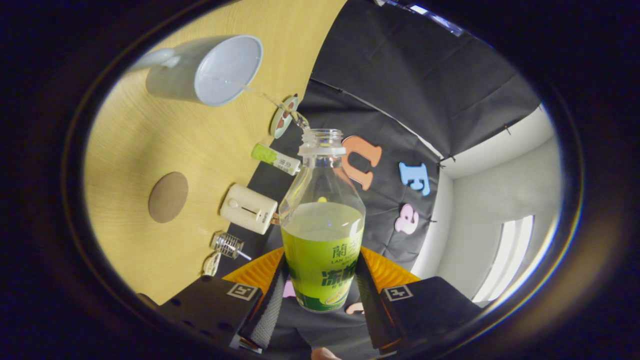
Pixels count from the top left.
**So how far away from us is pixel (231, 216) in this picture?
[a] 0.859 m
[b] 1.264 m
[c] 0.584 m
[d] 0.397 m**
c

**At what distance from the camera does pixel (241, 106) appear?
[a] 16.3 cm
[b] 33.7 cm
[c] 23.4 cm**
b

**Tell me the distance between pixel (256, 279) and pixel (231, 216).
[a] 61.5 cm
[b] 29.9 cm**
a

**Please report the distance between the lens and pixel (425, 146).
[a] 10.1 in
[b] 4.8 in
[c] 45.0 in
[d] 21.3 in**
c

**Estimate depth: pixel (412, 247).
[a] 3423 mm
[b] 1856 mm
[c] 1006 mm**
c

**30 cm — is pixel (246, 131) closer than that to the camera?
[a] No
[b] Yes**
a

